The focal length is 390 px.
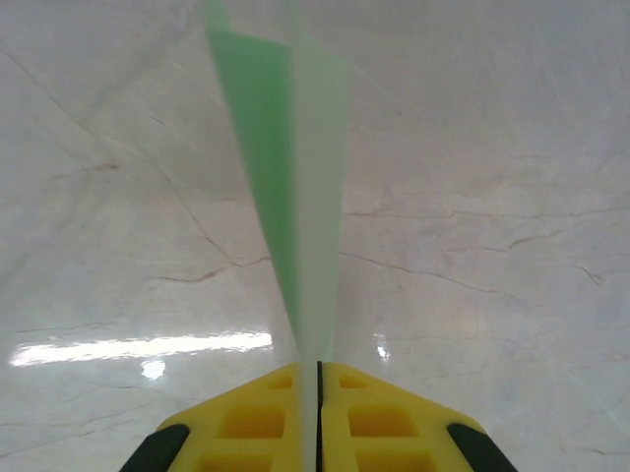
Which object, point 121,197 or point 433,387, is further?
point 433,387

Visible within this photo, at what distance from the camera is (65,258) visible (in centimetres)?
14.5

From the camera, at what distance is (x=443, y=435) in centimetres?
5.9

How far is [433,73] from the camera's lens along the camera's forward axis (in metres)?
0.152

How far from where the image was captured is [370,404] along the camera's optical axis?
6.9cm

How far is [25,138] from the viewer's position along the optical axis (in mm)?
133

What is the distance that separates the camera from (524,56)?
0.515 feet

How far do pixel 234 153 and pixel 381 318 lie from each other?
0.315ft

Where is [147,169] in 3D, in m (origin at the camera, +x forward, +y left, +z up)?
(0.142, 0.060, 0.025)

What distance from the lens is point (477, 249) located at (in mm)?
175

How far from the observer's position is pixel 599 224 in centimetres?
18.4

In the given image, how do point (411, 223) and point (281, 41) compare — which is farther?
point (411, 223)

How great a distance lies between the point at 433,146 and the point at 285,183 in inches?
2.49

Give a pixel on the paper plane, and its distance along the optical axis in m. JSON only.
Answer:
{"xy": [293, 197], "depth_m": 0.154}

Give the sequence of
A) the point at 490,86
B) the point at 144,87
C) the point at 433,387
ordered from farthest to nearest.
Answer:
the point at 433,387 → the point at 490,86 → the point at 144,87

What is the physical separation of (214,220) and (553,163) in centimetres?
15.0

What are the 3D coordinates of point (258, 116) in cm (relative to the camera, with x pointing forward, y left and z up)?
(14.4, 1.9, 4.5)

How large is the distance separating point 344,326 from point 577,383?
0.139m
